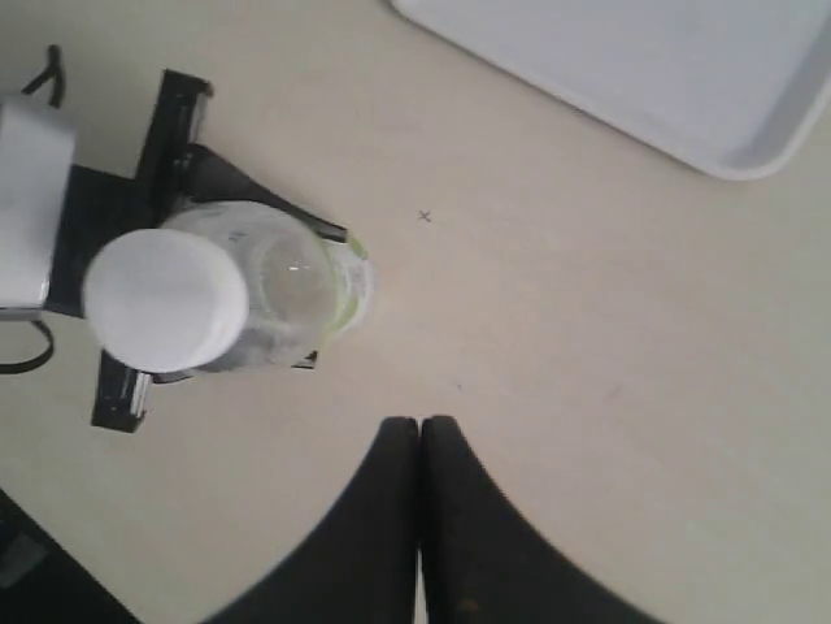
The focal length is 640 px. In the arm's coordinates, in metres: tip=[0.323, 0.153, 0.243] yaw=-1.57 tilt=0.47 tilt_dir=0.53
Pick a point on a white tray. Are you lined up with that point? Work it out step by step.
White tray: at (719, 83)
Spot straight below the gripper: (519, 363)
Gap right in the picture ~ 0.110 m
Gap up in the picture ~ 0.164 m
Picture right, in the arm's axes = (cos(yaw), sin(yaw)) = (cos(-1.57), sin(-1.57)) = (0.001, -1.000)
Picture up, in the arm's axes = (-sin(yaw), cos(yaw)) = (1.000, 0.001)
Move = gap right * picture right + gap up * picture up = 0.110 * (0.001, -1.000) + 0.164 * (1.000, 0.001) = (0.164, -0.110) m
Goal = tip + move = (0.323, 0.153) + (0.164, -0.110) = (0.487, 0.043) m
Distance to move = sqrt(0.164**2 + (-0.110)**2) = 0.197 m
Lined up (within 0.02 m)? 0.197 >= 0.02, so no
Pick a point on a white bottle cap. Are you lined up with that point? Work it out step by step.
White bottle cap: at (165, 293)
Spot straight below the gripper: (519, 363)
Gap right in the picture ~ -0.082 m
Gap up in the picture ~ 0.033 m
Picture right, in the arm's axes = (cos(yaw), sin(yaw)) = (cos(-1.57), sin(-1.57)) = (0.001, -1.000)
Picture up, in the arm's axes = (-sin(yaw), cos(yaw)) = (1.000, 0.001)
Move = gap right * picture right + gap up * picture up = -0.082 * (0.001, -1.000) + 0.033 * (1.000, 0.001) = (0.033, 0.082) m
Goal = tip + move = (0.323, 0.153) + (0.033, 0.082) = (0.356, 0.235) m
Distance to move = sqrt(0.033**2 + 0.082**2) = 0.088 m
Lined up (within 0.02 m)? 0.088 >= 0.02, so no
